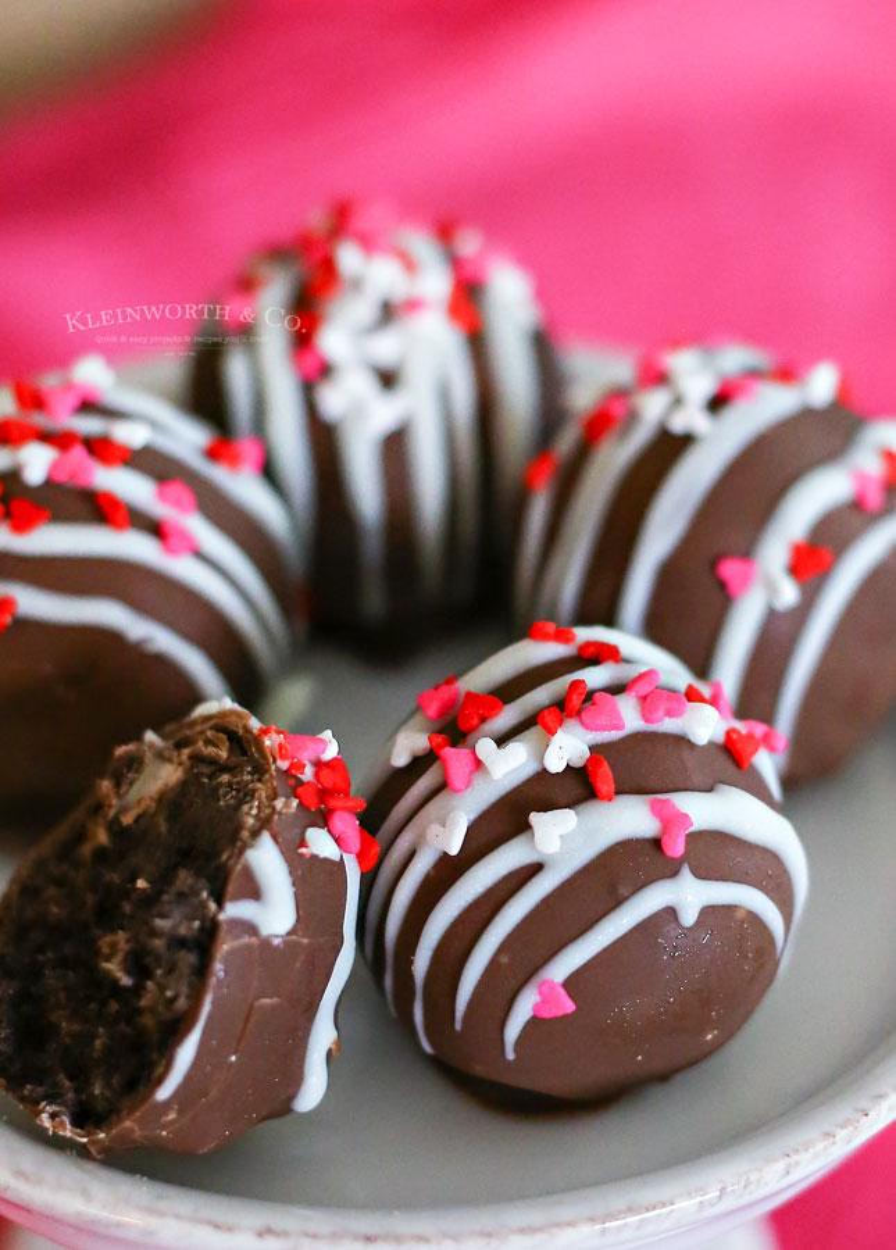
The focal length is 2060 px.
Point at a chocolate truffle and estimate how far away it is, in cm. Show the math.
Location: (579, 867)
Opposite edges: (554, 1096), (600, 629)
Size in the image = sqrt((600 - 554)^2 + (1096 - 629)^2) = 469 px
Physical size ≈ 3.7 cm
Depth = focal length * physical size / size in the image = 2060 * 3.7 / 469 = 16.3 cm
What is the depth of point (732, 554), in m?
0.188
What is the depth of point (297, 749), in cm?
16.0
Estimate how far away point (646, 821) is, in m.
0.160
